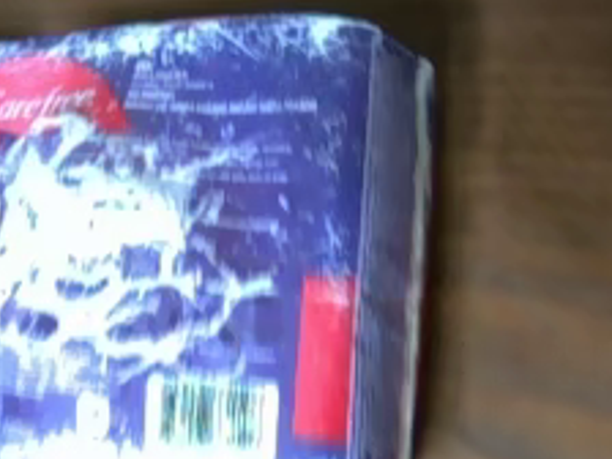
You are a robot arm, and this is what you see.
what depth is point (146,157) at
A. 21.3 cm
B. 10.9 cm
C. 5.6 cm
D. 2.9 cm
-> A
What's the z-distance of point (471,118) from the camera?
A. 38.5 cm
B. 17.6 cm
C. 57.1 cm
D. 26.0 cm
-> D
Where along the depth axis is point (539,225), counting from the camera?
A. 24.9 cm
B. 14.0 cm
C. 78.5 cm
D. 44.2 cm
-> A
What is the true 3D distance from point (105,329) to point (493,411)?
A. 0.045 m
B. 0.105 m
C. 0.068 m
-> B
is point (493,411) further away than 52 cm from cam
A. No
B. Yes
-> A
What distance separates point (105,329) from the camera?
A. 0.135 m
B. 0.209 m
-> B
